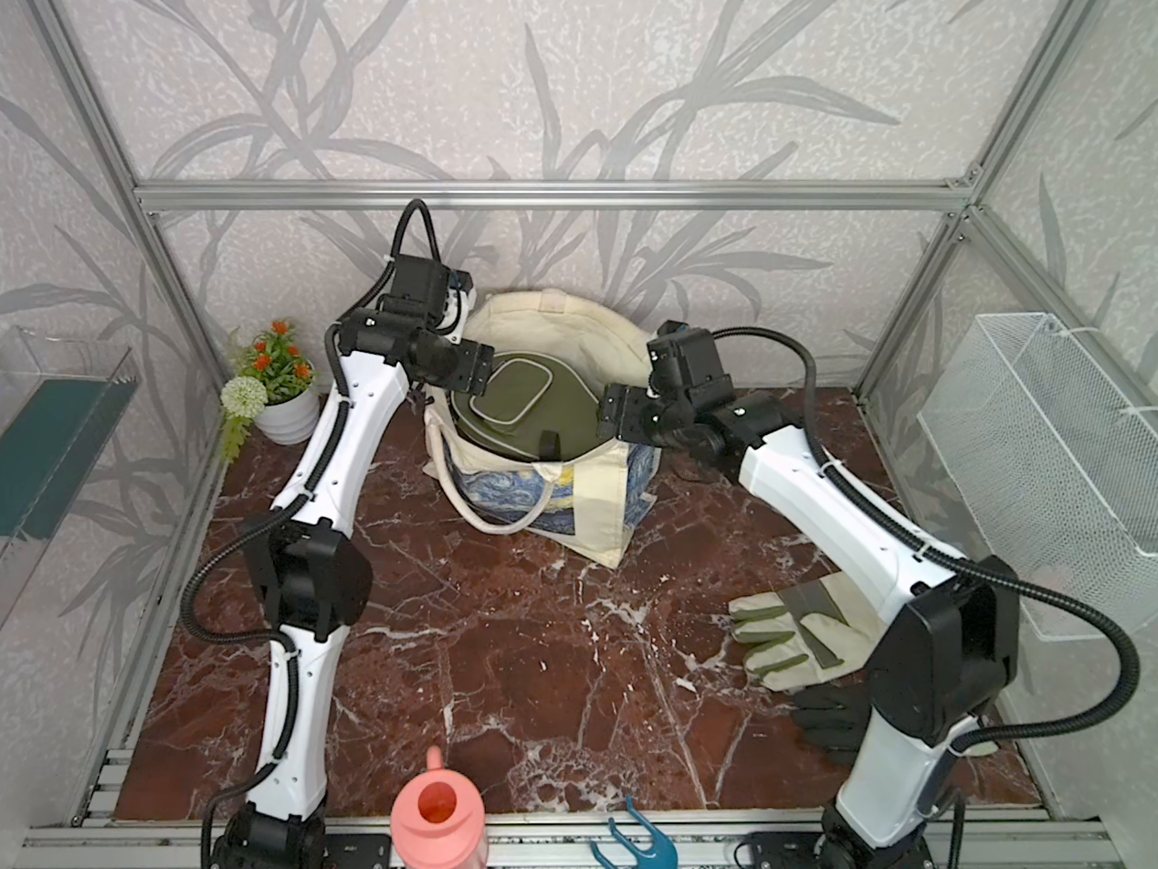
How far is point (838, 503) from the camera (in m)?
0.538
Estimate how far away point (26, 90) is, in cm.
78.2
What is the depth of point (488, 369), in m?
0.847
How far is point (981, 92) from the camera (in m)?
0.877
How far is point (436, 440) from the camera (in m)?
0.882
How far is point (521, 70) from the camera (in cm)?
85.9
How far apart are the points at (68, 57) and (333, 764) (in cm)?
91.0
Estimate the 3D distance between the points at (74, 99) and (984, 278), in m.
1.250
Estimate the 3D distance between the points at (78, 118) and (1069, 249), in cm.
125.2
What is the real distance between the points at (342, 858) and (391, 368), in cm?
55.0
